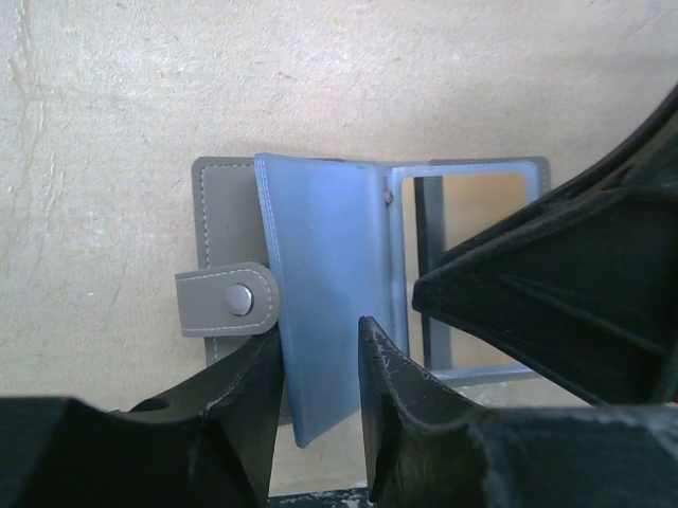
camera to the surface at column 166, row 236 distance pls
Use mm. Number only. 169
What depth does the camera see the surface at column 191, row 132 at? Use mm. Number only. 169
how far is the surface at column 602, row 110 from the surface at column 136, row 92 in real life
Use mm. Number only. 210
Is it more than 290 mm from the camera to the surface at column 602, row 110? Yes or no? no
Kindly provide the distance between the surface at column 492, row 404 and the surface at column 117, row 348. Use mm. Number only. 170
